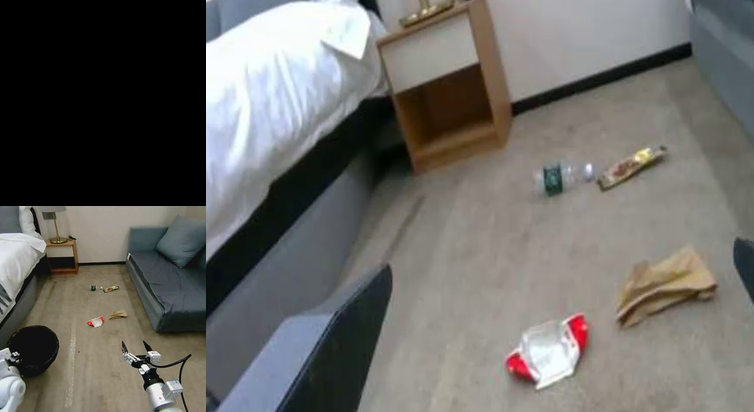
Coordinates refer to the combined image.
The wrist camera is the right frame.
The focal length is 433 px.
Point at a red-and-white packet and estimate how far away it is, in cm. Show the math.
Pixel: (547, 351)
Opposite edges: (506, 367), (586, 342)
Size in the image = √((586 - 506)² + (367 - 342)²) = 84 px
Real size ≈ 15.5 cm
Depth = focal length × real size / size in the image = 433 × 15.5 / 84 = 79.9 cm
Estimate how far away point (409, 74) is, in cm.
170.3
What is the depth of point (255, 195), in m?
1.042
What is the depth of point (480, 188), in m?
1.530
